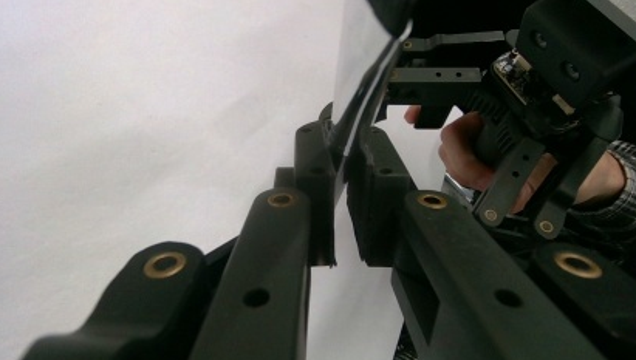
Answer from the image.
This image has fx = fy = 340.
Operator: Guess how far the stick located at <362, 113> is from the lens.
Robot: Estimated at 9 centimeters.
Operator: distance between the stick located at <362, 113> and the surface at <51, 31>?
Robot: Roughly 21 centimeters.
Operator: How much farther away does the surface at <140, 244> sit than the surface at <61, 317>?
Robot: Roughly 3 centimeters.
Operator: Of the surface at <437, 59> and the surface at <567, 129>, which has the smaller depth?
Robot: The surface at <567, 129> is closer to the camera.
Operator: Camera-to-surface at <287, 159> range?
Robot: The camera is 25 centimeters from the surface at <287, 159>.
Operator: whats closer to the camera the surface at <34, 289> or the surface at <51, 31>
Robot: The surface at <34, 289> is the nearer one.
